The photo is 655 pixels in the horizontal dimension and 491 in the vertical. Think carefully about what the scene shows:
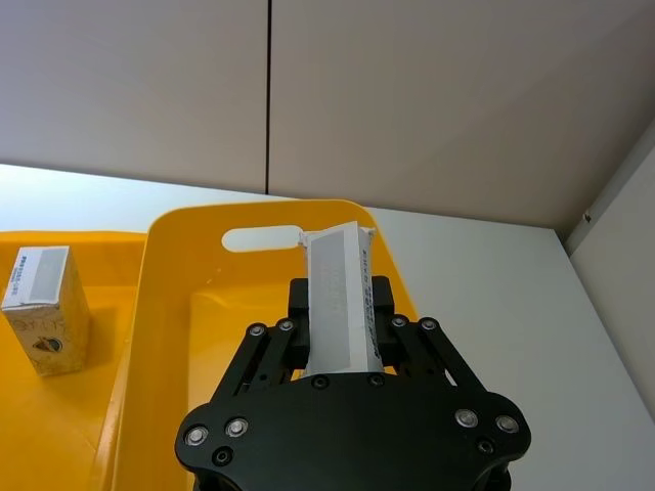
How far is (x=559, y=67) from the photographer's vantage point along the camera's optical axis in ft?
1.41

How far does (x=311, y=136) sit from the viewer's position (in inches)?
19.55

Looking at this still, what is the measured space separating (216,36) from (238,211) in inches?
7.53

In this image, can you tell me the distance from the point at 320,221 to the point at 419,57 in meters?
0.20

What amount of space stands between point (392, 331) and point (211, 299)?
305 millimetres

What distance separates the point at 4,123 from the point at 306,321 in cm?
53.8

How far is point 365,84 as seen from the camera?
17.54 inches

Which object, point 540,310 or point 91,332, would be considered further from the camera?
point 540,310

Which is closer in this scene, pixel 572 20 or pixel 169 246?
pixel 169 246

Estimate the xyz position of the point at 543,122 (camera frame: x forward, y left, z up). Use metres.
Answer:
(0.478, -0.258, 0.147)

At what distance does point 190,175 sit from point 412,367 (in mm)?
479

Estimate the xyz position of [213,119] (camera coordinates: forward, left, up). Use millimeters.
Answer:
(479, 138, 150)

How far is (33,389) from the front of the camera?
32.9cm

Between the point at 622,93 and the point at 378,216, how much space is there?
316 mm

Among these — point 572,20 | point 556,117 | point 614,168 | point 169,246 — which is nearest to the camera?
point 169,246

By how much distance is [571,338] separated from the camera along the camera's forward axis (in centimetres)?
47.0

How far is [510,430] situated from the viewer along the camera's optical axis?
100 millimetres

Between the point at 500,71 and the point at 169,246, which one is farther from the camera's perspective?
the point at 500,71

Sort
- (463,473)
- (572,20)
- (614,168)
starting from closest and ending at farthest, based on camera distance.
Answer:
(463,473) → (572,20) → (614,168)

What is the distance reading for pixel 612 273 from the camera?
19.76 inches

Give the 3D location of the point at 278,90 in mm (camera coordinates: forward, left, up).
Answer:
(452, 57, 173)

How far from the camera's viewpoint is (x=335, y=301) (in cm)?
15.2

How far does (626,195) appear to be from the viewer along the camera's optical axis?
495mm
